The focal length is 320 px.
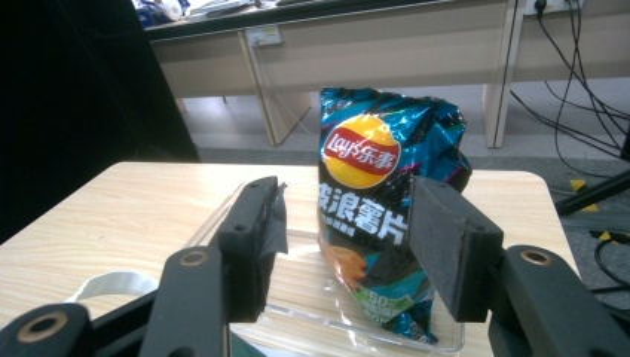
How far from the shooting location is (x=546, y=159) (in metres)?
1.417

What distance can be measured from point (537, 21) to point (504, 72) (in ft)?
0.674

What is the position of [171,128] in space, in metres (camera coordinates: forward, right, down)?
(1.504, -0.666, -0.236)

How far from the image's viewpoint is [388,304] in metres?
0.262

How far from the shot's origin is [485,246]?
71 mm

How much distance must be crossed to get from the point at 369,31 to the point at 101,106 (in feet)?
3.973

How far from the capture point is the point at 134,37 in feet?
4.125

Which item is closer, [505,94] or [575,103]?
[505,94]

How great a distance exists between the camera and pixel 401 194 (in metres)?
0.228

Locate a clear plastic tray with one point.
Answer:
[297, 313]

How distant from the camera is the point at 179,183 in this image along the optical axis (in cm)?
58.1

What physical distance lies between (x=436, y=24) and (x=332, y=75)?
1.644ft

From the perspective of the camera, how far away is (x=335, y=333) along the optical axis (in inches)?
12.01

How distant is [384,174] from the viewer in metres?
0.237

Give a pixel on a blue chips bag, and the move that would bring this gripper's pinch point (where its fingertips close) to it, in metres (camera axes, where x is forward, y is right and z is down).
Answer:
[382,216], offset (0.124, 0.041, 0.020)

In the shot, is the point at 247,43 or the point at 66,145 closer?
the point at 66,145

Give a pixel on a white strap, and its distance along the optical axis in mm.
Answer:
(112, 286), 285 mm

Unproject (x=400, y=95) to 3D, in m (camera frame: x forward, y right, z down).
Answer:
(0.235, 0.062, -0.061)

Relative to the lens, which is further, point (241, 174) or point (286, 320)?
point (241, 174)

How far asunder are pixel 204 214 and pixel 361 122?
1.098ft
